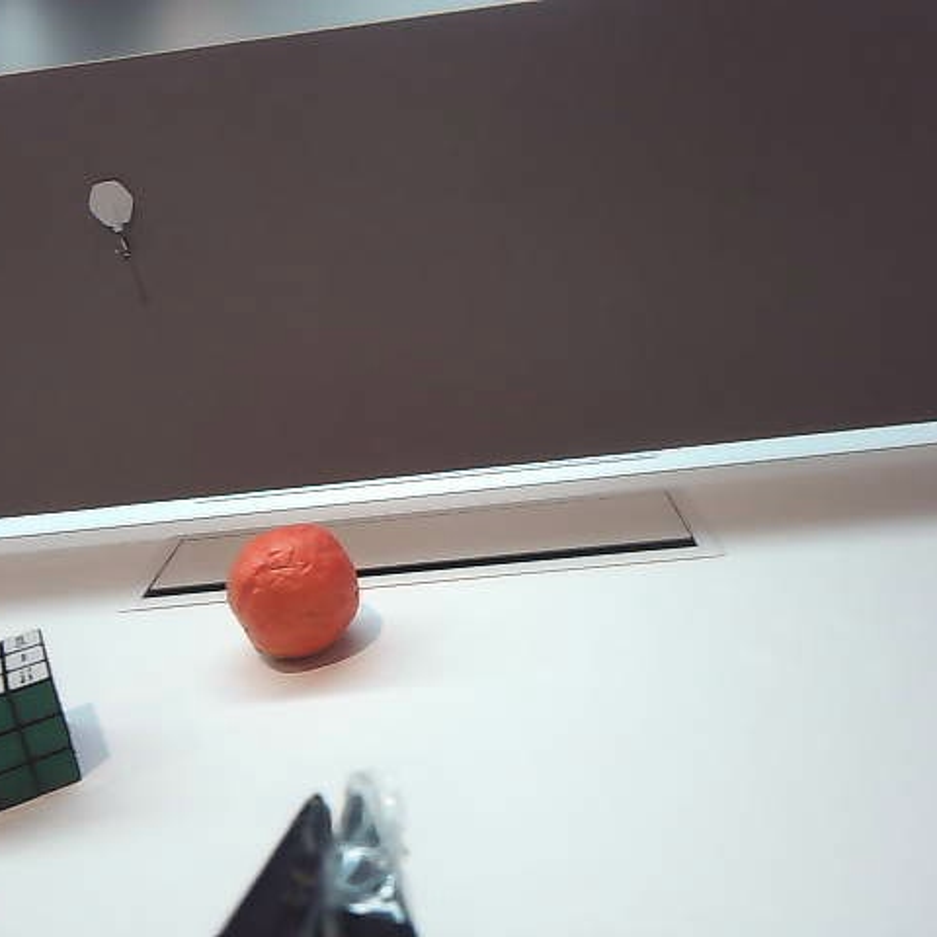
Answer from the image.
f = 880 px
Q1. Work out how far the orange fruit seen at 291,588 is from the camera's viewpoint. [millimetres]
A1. ~467 millimetres

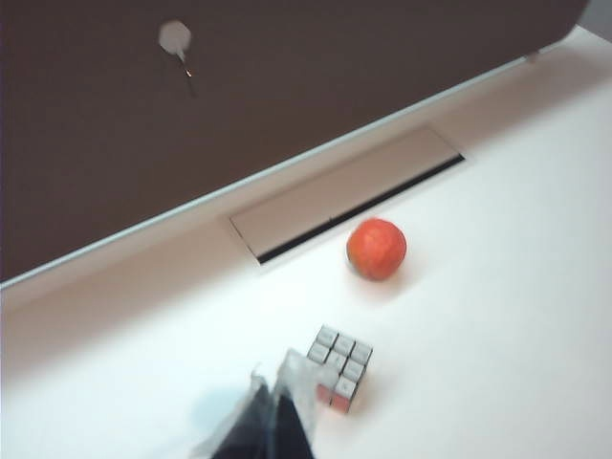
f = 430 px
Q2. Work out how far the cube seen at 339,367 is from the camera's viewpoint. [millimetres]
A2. ~422 millimetres

